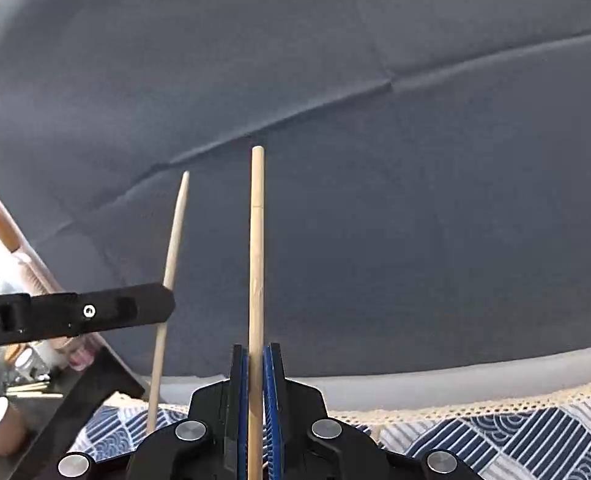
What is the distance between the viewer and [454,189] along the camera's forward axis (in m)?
0.27

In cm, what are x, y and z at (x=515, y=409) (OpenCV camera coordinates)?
(23.1, 16.6, 30.9)

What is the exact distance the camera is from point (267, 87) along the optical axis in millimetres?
269

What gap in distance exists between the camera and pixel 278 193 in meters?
0.32

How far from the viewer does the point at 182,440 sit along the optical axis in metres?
0.07

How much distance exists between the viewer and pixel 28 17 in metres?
0.28

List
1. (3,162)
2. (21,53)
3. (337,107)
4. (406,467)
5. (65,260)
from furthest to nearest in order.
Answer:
(65,260), (3,162), (21,53), (337,107), (406,467)

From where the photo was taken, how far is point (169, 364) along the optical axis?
1.851 ft

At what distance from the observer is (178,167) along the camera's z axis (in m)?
0.34

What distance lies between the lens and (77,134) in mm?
348

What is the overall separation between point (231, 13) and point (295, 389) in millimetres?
260

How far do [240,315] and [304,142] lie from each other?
0.23 meters

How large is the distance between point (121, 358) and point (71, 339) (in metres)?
0.10

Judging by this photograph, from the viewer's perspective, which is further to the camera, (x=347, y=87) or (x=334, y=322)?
(x=334, y=322)

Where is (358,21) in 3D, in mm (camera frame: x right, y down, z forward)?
(47, -148, 223)

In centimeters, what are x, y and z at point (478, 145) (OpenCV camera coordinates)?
(13.4, -6.9, 24.5)

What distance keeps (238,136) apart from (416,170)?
14.4 cm

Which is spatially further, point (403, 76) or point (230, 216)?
point (230, 216)

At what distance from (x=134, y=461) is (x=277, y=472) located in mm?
30

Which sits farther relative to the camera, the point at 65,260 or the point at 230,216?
the point at 65,260

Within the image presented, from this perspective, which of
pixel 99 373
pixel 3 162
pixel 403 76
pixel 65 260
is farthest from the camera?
pixel 99 373

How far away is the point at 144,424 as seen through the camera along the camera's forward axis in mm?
492

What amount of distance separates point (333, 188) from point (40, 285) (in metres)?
0.53
